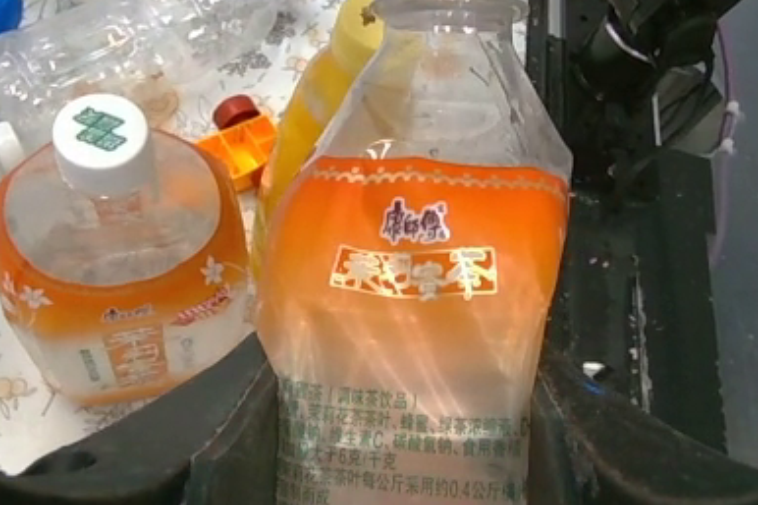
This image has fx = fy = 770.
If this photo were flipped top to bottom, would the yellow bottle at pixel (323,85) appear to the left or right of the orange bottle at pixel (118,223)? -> Right
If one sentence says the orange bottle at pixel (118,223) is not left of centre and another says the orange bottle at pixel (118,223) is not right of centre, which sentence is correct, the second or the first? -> The second
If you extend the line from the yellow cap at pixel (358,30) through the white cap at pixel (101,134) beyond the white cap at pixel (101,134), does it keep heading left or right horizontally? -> Left
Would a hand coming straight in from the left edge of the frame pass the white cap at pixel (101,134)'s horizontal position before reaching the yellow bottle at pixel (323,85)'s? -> Yes
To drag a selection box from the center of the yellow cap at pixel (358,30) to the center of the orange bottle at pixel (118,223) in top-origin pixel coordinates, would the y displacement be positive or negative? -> Positive
